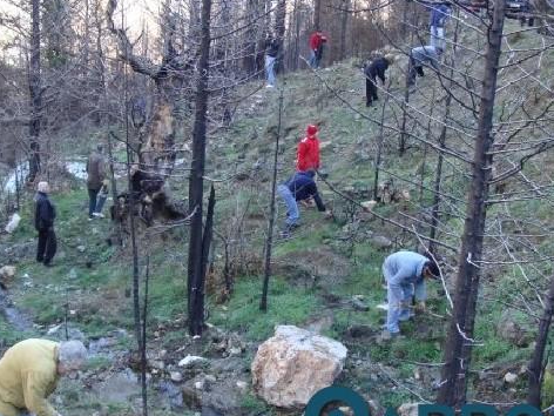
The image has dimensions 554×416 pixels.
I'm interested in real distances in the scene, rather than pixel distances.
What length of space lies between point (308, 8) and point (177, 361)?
2305cm

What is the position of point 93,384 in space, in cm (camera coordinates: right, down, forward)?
(-213, 205, 820)

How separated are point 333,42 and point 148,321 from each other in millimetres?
19172

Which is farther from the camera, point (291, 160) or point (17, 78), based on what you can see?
point (17, 78)

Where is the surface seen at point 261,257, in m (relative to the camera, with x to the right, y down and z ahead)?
(-0.25, 0.77, 11.03)

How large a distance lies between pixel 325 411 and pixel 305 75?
650 inches

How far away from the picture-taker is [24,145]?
59.1 feet

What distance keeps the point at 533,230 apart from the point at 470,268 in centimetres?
562

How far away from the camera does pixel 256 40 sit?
10034 millimetres

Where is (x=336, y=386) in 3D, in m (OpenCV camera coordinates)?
(0.62, 1.86, 7.50)

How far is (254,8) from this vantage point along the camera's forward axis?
9.71 metres

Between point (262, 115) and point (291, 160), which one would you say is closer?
point (291, 160)

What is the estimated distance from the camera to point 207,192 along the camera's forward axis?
50.3ft

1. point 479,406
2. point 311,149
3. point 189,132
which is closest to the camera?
point 479,406

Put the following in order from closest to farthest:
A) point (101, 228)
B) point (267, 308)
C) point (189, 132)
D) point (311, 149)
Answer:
point (267, 308)
point (311, 149)
point (101, 228)
point (189, 132)

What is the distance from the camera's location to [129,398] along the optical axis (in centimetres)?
781

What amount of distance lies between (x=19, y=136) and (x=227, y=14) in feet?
33.2

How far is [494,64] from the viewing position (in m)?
3.99

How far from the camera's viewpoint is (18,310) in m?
11.1

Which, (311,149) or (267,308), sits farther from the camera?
(311,149)

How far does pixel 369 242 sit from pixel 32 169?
10.6 m

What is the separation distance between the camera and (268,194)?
13.8 metres

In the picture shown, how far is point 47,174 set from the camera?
17829 mm
